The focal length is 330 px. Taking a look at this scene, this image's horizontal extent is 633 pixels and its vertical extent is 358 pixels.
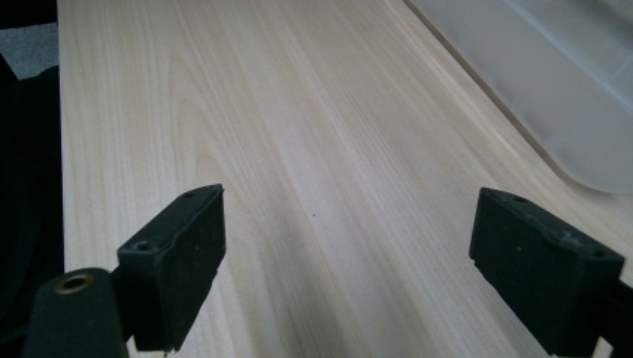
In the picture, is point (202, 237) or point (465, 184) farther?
point (465, 184)

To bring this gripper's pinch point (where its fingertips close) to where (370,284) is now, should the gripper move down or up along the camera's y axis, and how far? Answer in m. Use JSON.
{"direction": "down", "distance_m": 0.035}

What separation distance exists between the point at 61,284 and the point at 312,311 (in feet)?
0.295

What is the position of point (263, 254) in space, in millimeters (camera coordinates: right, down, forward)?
(-23, 33, 143)

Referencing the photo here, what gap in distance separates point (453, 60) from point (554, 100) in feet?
0.236

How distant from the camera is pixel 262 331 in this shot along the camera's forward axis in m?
0.128

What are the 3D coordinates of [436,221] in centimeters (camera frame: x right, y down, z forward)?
(5.5, 1.9, 14.7)

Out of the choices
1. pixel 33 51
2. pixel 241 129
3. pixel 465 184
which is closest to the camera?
pixel 465 184

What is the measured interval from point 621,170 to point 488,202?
0.090 meters

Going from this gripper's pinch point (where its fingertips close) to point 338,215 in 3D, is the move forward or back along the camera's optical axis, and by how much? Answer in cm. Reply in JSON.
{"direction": "forward", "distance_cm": 3.8}

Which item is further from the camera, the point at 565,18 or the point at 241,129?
the point at 565,18

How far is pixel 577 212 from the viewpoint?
146 mm

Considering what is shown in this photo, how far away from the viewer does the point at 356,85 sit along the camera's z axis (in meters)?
0.190

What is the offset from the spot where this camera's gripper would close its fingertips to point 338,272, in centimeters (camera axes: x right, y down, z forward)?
(0.1, 3.1, 2.6)

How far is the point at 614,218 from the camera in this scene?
0.472 feet

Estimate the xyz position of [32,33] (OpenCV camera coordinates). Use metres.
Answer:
(-1.037, -0.538, 1.181)

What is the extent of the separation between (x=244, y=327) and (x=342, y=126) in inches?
4.28

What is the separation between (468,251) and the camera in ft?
0.459

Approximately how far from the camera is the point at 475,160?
16.2 centimetres

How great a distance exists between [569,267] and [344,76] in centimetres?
15.6

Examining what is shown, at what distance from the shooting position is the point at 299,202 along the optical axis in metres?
0.155

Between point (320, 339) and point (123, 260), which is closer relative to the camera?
point (123, 260)

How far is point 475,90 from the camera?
0.184 m

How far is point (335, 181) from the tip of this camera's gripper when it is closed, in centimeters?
4.8

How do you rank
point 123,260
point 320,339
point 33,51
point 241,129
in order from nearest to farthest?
point 123,260 → point 320,339 → point 241,129 → point 33,51

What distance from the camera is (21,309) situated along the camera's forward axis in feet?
0.636

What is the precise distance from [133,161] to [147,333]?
0.127 m
